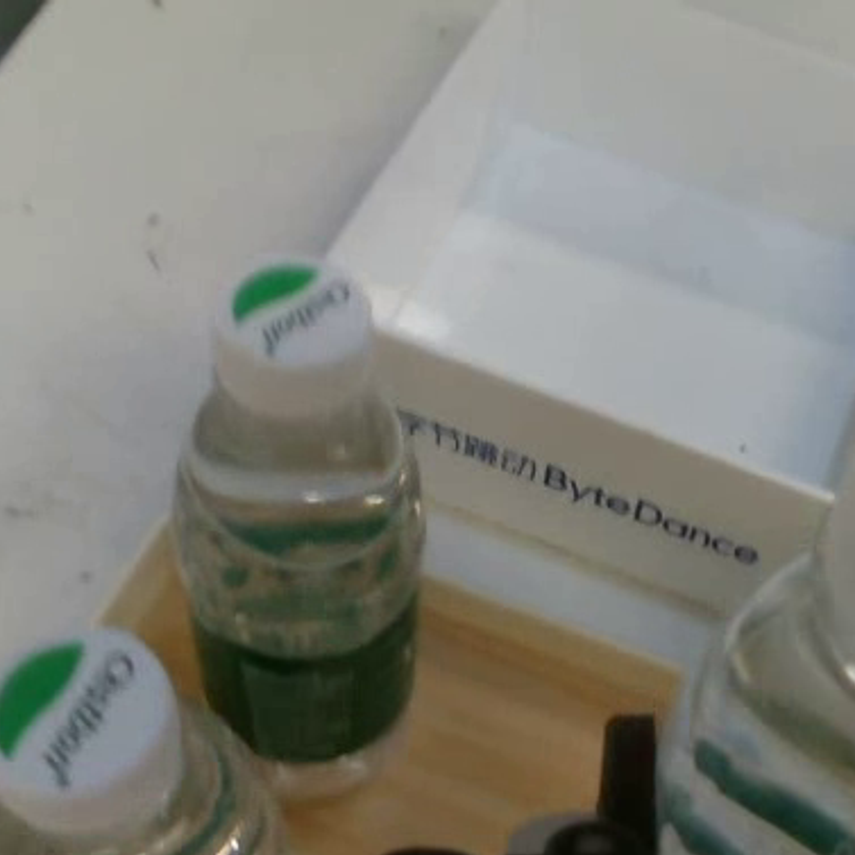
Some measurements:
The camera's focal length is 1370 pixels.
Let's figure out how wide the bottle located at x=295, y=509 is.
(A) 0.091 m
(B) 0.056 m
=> (B)
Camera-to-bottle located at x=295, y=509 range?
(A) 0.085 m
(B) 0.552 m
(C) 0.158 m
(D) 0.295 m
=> (D)
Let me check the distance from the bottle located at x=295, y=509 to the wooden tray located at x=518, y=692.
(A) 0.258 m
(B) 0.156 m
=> (B)
